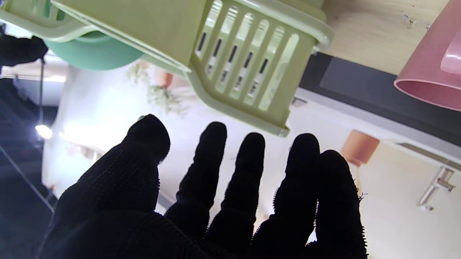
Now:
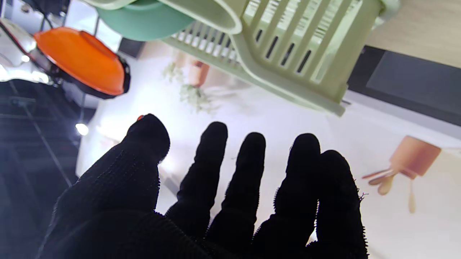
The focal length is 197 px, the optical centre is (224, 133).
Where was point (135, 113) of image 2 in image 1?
[101, 117]
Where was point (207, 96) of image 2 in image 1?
[175, 97]
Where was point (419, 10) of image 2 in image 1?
[352, 31]
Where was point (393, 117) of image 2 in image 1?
[342, 113]
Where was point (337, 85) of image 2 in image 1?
[282, 110]
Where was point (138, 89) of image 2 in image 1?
[103, 89]
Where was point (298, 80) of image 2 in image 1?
[248, 109]
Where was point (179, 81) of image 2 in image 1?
[145, 83]
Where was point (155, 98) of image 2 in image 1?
[120, 100]
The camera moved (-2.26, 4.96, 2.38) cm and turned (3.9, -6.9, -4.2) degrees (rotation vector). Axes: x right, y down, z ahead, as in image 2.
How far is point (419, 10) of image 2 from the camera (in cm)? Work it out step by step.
Same point in image 1: (352, 31)
Lens distortion: too large to triangulate
Depth by eye ≈ 28.0 cm
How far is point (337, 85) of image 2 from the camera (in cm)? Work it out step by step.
Same point in image 1: (282, 110)
Lens distortion: small
Corrected for the turn = (282, 110) rotated by (-3.9, 6.9, 4.2) degrees = (310, 128)
Disparity in y = 128 - 85 = 43 px
Pixels from centre = 128 - 133 = -5 px
Depth = (focal length · move down - pixels from centre · move ahead) / disparity = (197 · 4.96 - (-5) · 2.38) / 43 = (977.12 - (-11.9)) / 43 = 989.02 / 43 = 23.0 cm
